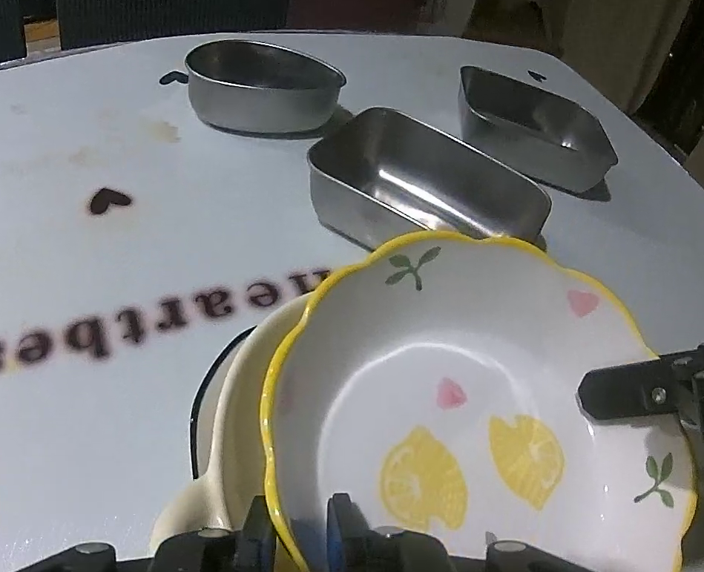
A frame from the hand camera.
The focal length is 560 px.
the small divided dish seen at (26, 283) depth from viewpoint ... not in the image
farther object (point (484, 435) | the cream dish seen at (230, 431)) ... point (484, 435)
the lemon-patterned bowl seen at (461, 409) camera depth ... 0.188 m
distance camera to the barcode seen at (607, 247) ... barcode not visible
